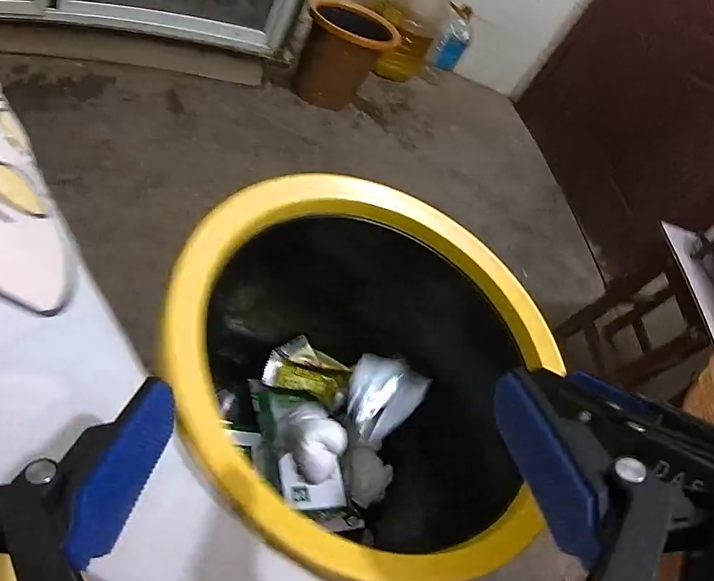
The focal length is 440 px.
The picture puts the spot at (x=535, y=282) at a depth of one hundred nineteen centimetres.
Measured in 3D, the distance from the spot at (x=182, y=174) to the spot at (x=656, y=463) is ninety-three centimetres.
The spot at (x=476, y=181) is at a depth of one hundred thirty-three centimetres.
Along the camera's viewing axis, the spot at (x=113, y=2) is eighty-two centimetres out.
